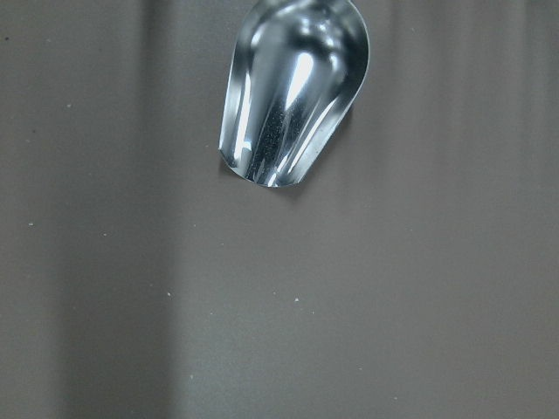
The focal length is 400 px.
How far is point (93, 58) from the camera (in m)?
0.310
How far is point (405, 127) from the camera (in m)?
0.335
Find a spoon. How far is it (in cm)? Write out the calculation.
Pixel: (300, 65)
Opposite edges: (228, 79), (352, 101)
Span in the image = sqrt((352 - 228)**2 + (101 - 79)**2) = 126 px
Real span ~ 9.3 cm
Distance from the camera = focal length * real span / span in the image = 400 * 9.3 / 126 = 29.5 cm
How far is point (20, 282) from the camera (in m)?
0.307
